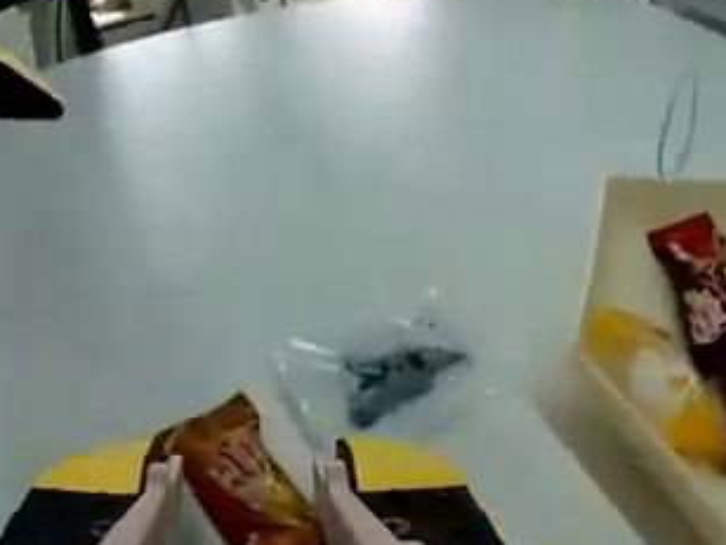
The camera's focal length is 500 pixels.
Query: Check if the point at [503, 312] is closer to camera than the snack packet seen at [260, 510].
Result: No
Query: how far away is the container seen at [621, 416] from the camera in this shot
Use millimeters.
Result: 147mm
Query: The point at [272, 314] or the point at [427, 135]: which one is nearer the camera?
Result: The point at [272, 314]
Query: How far away does the point at [333, 293] sit from the point where this was shot in millimeters?
Result: 214mm
Query: What's the distance from my viewpoint to the point at [486, 107] in millimeters?
Result: 348mm
Query: In terms of distance from the camera, does the point at [364, 432] exceed the point at [392, 79]?
Result: No
